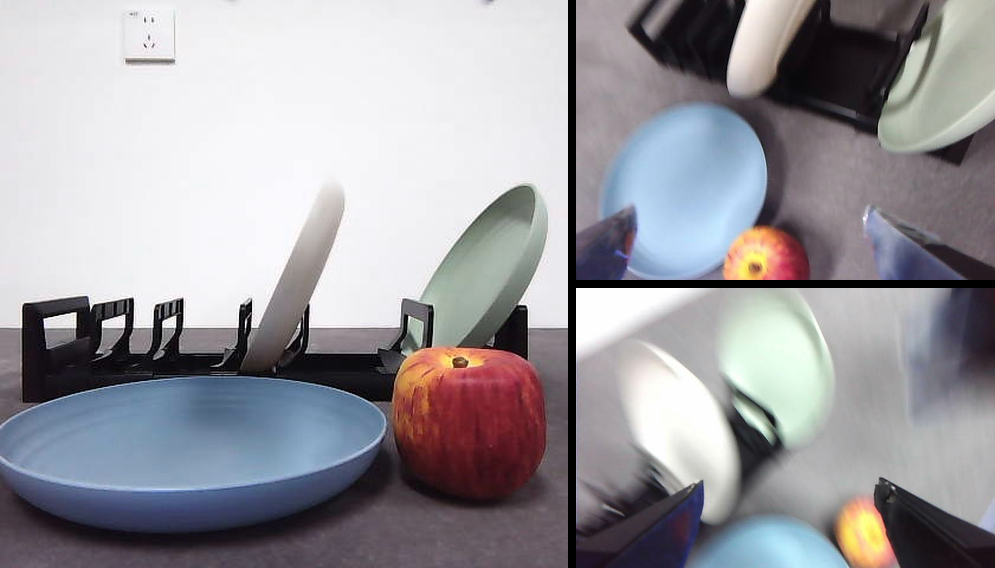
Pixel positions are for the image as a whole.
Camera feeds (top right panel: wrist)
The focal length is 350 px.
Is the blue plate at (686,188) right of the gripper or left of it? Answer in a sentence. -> Aligning the TCP with the blue plate at (686,188) requires a shift to the left.
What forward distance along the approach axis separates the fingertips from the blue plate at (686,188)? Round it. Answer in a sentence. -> Measured along the approach axis, the fingertips are short of the blue plate at (686,188) by 24 centimetres.
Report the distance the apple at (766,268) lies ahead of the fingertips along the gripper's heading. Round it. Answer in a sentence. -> To be level with the apple at (766,268), the gripper must still advance 12 centimetres.
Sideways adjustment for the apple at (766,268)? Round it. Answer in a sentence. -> The lateral offset of the apple at (766,268) from the gripper fingertips is 1 centimetre to the right.
